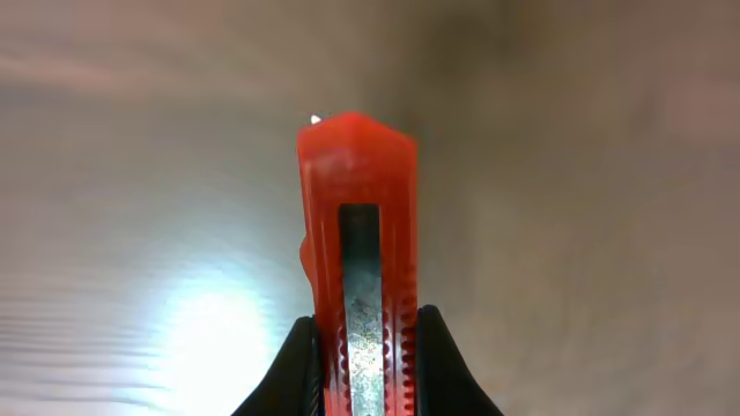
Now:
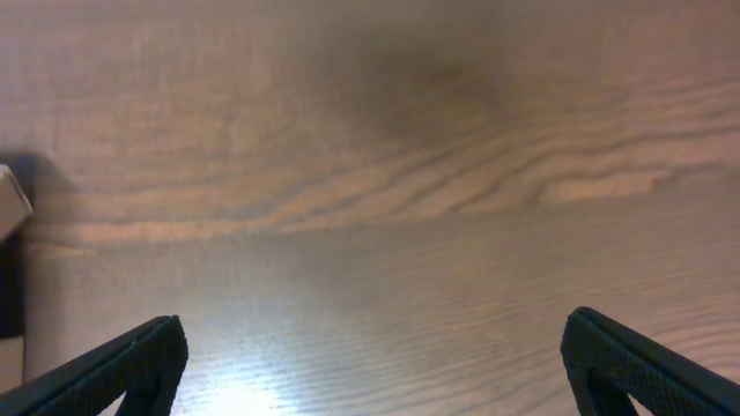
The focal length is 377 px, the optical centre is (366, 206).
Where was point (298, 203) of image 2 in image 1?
[293, 72]
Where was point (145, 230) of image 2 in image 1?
[56, 74]
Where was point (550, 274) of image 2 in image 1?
[631, 234]
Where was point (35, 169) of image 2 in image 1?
out of view
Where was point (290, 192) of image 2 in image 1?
[283, 52]
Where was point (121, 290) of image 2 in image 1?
[17, 159]
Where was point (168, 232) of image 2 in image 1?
[91, 84]
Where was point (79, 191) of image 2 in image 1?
out of view
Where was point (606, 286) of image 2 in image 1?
[701, 262]
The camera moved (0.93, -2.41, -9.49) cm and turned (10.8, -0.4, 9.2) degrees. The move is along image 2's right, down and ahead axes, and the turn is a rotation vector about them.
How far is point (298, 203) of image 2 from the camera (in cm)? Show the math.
Same point in image 1: (293, 72)
Lens distortion: small
With the camera's turn undone = (293, 72) rotated by (-10.8, 0.4, -9.2) degrees = (285, 160)
Parallax in y = 160 - 203 = -43 px
Pixels from centre = 160 - 206 = -46 px
Depth = (focal length * move down - pixels from centre * move ahead) / parallax = (377 * (-2.41) - (-46) * (-9.49)) / (-43) = (-908.57 - 436.54) / (-43) = -1345.11 / (-43) = 31.3 cm
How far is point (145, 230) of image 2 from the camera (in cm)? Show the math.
Same point in image 1: (56, 74)
Lens distortion: small
With the camera's turn undone = (56, 74) rotated by (-10.8, 0.4, -9.2) degrees = (60, 198)
Parallax in x = 60 - 145 = -85 px
Pixels from centre = 60 - 366 = -306 px
Depth = (focal length * move right - pixels from centre * move ahead) / parallax = (377 * 0.93 - (-306) * (-9.49)) / (-85) = (350.61 - 2903.94) / (-85) = -2553.33 / (-85) = 30.0 cm
